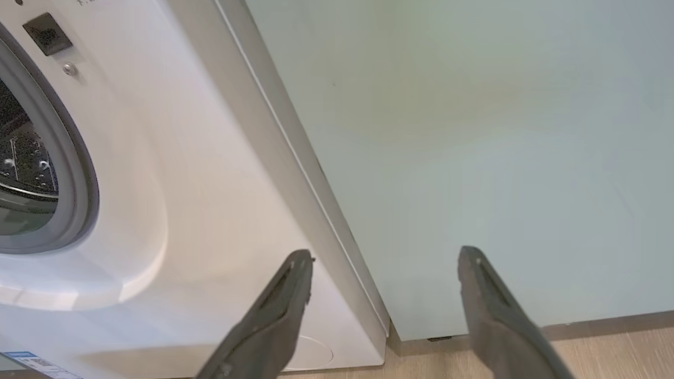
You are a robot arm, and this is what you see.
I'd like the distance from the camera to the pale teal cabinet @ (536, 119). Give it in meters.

Approx. 0.220 meters.

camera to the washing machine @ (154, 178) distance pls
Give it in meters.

Approx. 0.295 meters.

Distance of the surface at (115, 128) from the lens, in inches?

Approx. 11.1 inches.

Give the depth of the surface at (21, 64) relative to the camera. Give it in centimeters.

Approx. 26.1 centimeters.

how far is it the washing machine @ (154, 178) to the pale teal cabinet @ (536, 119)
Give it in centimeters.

Approx. 28.1 centimeters.

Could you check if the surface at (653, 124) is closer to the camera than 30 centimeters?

Yes.

